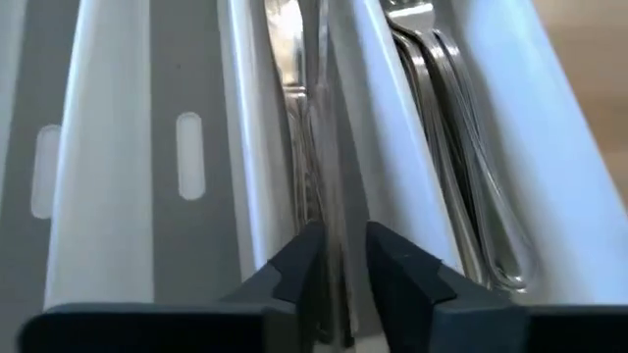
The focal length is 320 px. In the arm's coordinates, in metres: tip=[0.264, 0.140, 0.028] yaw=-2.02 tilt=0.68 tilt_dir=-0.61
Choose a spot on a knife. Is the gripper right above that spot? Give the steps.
Knife: at (295, 109)
Spot straight below the gripper: (339, 238)
Gap right in the picture ~ -0.018 m
Gap up in the picture ~ 0.055 m
Picture right, in the arm's axes = (cos(yaw), sin(yaw)) = (cos(-2.02), sin(-2.02)) = (-0.434, -0.901)
Picture up, in the arm's axes = (-sin(yaw), cos(yaw)) = (0.901, -0.434)
Move = gap right * picture right + gap up * picture up = -0.018 * (-0.434, -0.901) + 0.055 * (0.901, -0.434) = (0.057, -0.008) m
Goal = tip + move = (0.264, 0.140) + (0.057, -0.008) = (0.321, 0.132) m
Distance to move = sqrt(0.057**2 + (-0.008)**2) = 0.058 m
Lined up (within 0.02 m)? 0.058 >= 0.02, so no
